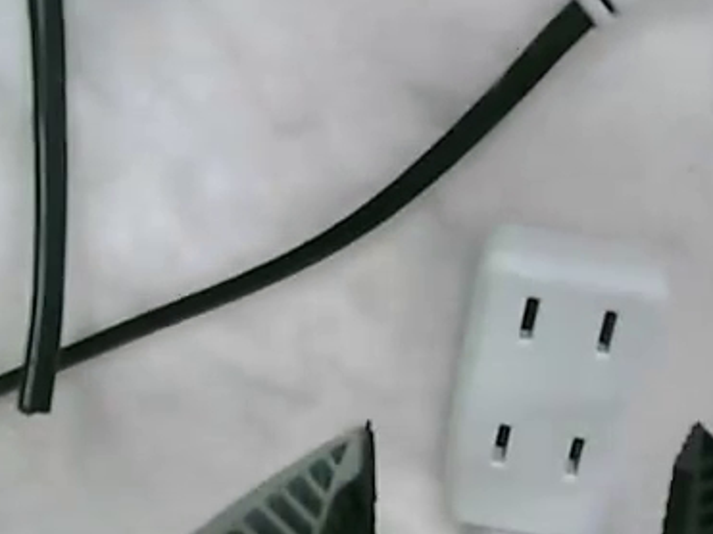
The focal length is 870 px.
What distance separates point 279,262 from the camera (millimeters)? Tell me briefly.
Answer:
Point 279,262 sits about 154 mm away.
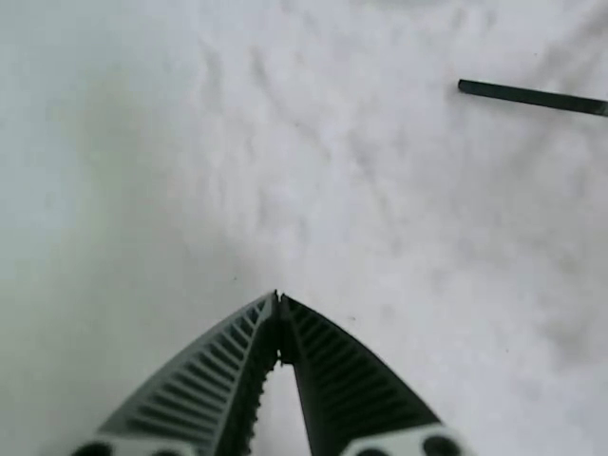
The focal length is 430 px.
What distance separates point 494,384 from the camera (millimeters)? Tell me briefly.
Answer:
Point 494,384 sits about 145 mm away.
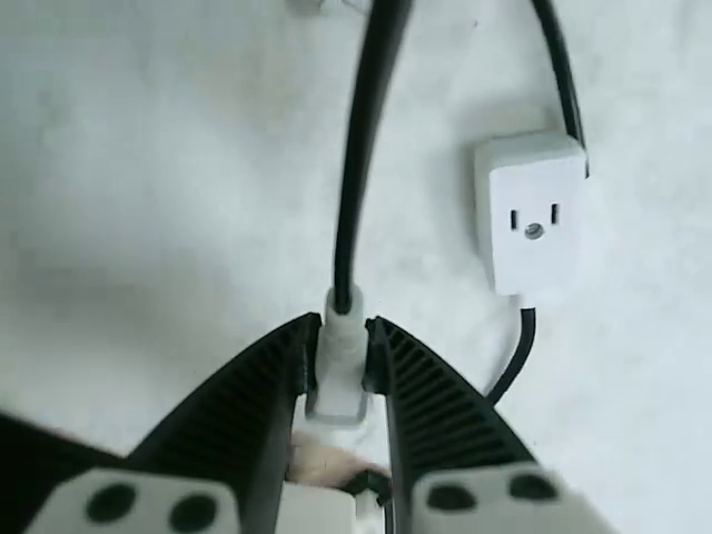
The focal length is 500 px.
What distance separates point 114,411 from the camera (millimeters)? Tell me briefly.
Answer:
Point 114,411 sits about 223 mm away.
